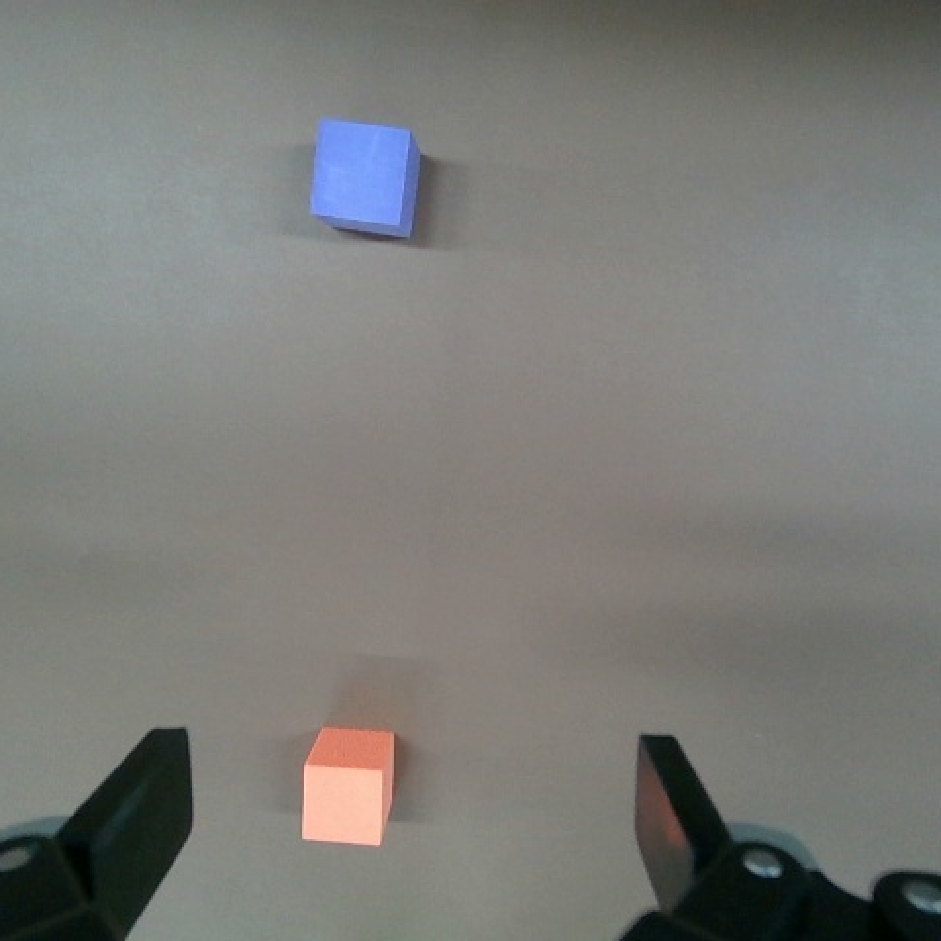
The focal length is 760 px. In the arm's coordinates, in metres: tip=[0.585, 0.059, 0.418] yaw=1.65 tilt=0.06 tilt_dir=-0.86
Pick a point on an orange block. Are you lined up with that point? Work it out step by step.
Orange block: at (351, 783)
Spot straight below the gripper: (476, 469)
Error right in the picture: about -0.096 m
Error up in the picture: about -0.230 m
Picture right, in the arm's axes = (cos(yaw), sin(yaw)) = (cos(1.65), sin(1.65)) = (-0.079, 0.997)
Picture up, in the arm's axes = (-sin(yaw), cos(yaw)) = (-0.997, -0.079)
Move = error right * picture right + error up * picture up = -0.096 * (-0.079, 0.997) + (-0.230) * (-0.997, -0.079) = (0.237, -0.078) m
Target = tip + move = (0.585, 0.059) + (0.237, -0.078) = (0.822, -0.019) m
Length of the move = sqrt(0.237^2 + (-0.078)^2) = 0.250 m
Lined up (within 0.02 m)? 0.250 >= 0.02, so no
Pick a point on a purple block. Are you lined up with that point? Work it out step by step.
Purple block: at (363, 177)
Spot straight below the gripper: (476, 469)
Error right in the picture: about -0.068 m
Error up in the picture: about 0.202 m
Picture right, in the arm's axes = (cos(yaw), sin(yaw)) = (cos(1.65), sin(1.65)) = (-0.079, 0.997)
Picture up, in the arm's axes = (-sin(yaw), cos(yaw)) = (-0.997, -0.079)
Move = error right * picture right + error up * picture up = -0.068 * (-0.079, 0.997) + 0.202 * (-0.997, -0.079) = (-0.196, -0.084) m
Target = tip + move = (0.585, 0.059) + (-0.196, -0.084) = (0.389, -0.025) m
Length of the move = sqrt((-0.196)^2 + (-0.084)^2) = 0.213 m
Lined up (within 0.02 m)? 0.213 >= 0.02, so no
